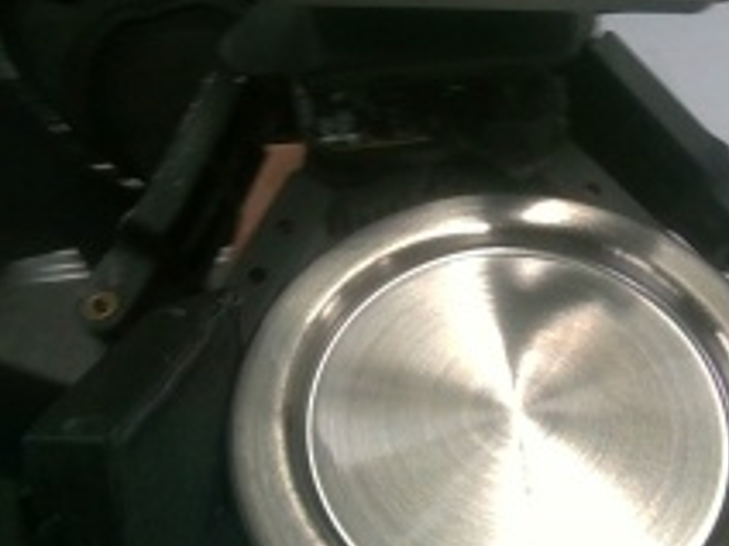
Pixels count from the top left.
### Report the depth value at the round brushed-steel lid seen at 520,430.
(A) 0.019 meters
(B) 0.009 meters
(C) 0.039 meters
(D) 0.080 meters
(D)

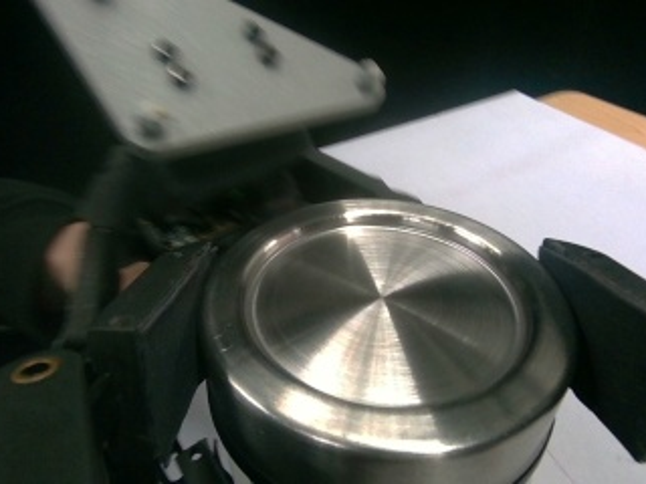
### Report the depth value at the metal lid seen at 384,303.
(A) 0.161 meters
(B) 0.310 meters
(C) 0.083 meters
(C)

